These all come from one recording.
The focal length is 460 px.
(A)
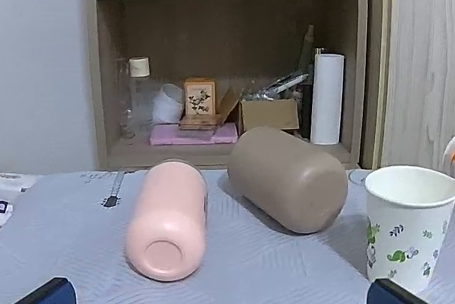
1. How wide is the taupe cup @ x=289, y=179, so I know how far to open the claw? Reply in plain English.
The taupe cup @ x=289, y=179 is approximately 0.075m in width.
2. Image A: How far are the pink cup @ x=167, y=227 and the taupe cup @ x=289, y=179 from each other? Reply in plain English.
distance from the pink cup @ x=167, y=227 to the taupe cup @ x=289, y=179 is roughly 0.120m
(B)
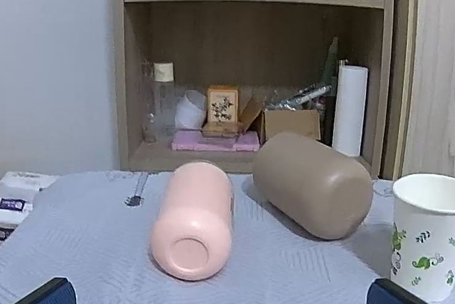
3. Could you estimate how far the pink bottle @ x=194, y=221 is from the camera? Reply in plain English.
The camera sees the pink bottle @ x=194, y=221 at a depth of 0.324m.
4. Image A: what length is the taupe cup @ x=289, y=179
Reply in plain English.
Lengthwise, the taupe cup @ x=289, y=179 comes in at around 0.121m.
